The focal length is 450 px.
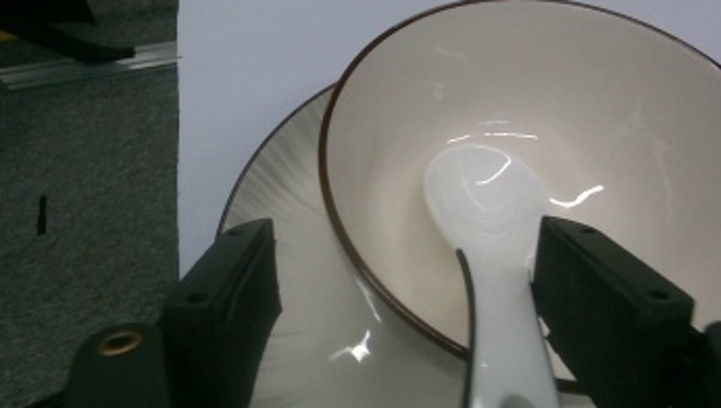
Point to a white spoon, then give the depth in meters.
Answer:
(484,192), 0.153 meters

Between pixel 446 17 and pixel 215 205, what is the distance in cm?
11.5

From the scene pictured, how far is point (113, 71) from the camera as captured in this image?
1176 millimetres

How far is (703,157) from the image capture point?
0.410ft

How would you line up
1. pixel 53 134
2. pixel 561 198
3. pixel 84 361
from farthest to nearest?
1. pixel 53 134
2. pixel 561 198
3. pixel 84 361

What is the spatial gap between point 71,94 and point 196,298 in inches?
51.77

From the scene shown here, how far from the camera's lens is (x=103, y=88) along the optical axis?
45.36 inches

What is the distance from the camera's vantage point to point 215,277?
7.4 centimetres

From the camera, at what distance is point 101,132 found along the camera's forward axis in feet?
3.564

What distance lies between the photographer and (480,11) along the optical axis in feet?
0.446

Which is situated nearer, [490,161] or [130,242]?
[490,161]

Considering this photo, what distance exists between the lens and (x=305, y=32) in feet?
0.771

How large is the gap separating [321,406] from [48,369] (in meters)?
0.920

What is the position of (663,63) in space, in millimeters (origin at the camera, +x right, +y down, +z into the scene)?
(88, -41, 131)

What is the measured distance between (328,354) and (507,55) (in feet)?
0.367

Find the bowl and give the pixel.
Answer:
[569, 96]

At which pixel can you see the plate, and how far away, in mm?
(305, 388), 137 mm

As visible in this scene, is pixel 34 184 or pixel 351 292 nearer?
pixel 351 292

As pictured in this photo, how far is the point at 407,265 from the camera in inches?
6.04

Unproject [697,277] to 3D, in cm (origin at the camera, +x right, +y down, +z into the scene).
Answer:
(8.9, 2.0, 11.8)
